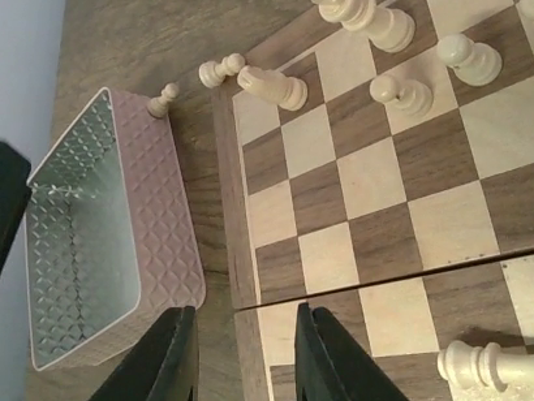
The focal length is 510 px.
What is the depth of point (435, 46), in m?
0.210
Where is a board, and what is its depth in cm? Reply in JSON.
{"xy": [348, 194], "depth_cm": 23.1}
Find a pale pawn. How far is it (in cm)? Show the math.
Position in the image: (476, 64)
Edges: (458, 79), (476, 43)
Size in the image = sqrt((476 - 458)^2 + (79 - 43)^2) = 40 px
Actual size: about 1.5 cm
Depth = focal length * actual size / size in the image = 510 * 1.5 / 40 = 19.1 cm
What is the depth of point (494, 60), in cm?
18.5
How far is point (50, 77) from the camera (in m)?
0.660
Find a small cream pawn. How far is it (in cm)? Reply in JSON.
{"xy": [409, 96], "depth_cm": 20.3}
